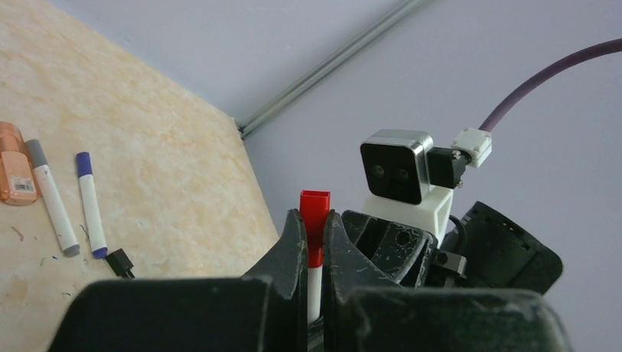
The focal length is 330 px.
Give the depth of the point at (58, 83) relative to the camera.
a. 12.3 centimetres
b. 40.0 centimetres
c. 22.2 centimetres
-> b
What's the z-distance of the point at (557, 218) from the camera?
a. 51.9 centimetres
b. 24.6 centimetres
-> a
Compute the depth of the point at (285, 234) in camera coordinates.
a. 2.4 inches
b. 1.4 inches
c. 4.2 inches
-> c
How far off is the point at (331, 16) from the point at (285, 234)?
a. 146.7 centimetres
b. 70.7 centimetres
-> b
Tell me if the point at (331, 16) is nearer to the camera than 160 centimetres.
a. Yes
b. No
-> a
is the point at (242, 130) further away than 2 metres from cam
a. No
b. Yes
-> a
